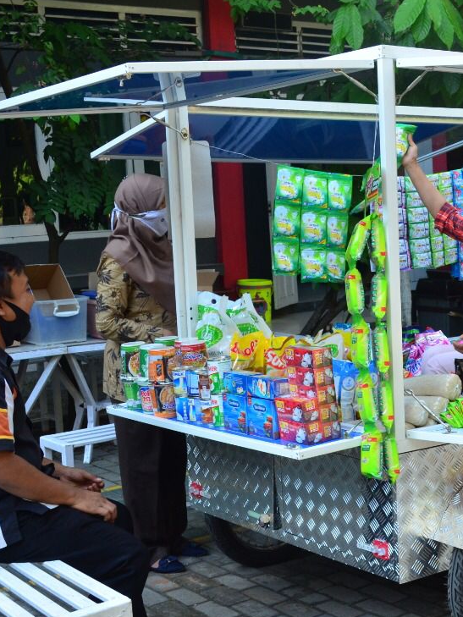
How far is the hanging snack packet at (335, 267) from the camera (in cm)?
480.9
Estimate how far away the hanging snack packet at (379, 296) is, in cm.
348.6
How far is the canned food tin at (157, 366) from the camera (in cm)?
418.4
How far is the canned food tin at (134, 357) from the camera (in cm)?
430.9
